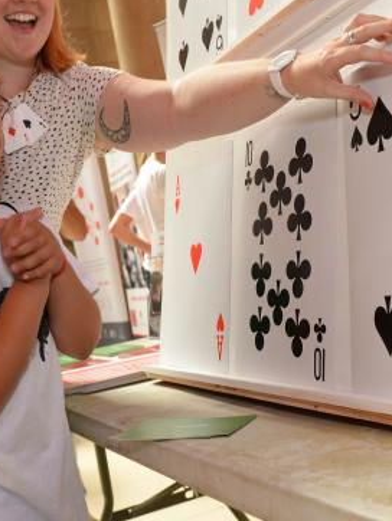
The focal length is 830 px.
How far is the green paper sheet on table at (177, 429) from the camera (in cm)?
130.3
